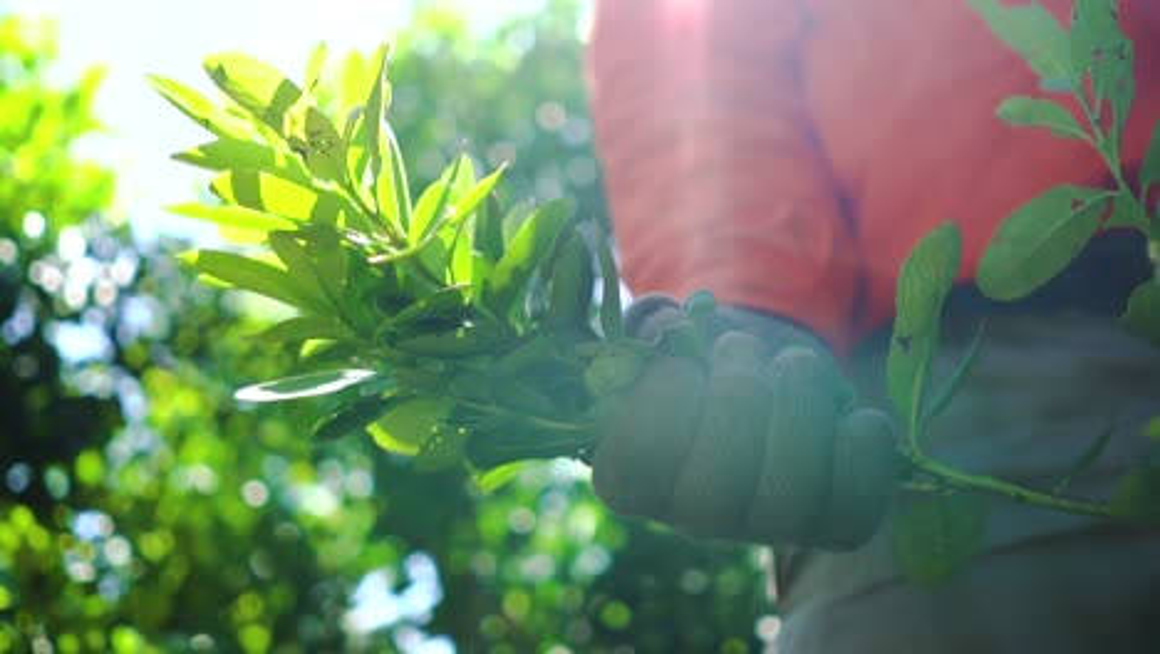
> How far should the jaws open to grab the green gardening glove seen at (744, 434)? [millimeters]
97 mm.
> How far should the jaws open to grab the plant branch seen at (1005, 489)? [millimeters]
5 mm.
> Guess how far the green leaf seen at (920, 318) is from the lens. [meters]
0.710 m.
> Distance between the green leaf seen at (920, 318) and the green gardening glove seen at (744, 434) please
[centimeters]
7.7 cm.
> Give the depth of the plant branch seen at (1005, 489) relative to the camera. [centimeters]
70.6 cm.
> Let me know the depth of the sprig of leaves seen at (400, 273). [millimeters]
720 mm.
